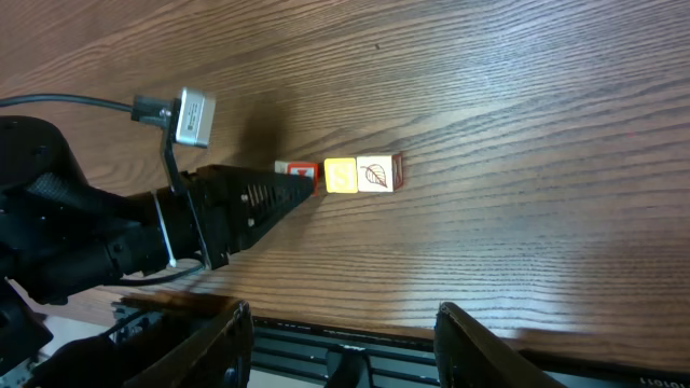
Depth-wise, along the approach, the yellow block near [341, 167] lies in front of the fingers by 20.8cm.
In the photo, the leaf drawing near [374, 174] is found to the right of the gripper.
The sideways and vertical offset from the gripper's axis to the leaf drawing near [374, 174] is 2.5cm to the right and 3.4cm down.
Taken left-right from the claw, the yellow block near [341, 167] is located 0.2cm to the left.
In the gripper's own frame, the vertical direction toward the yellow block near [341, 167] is down.
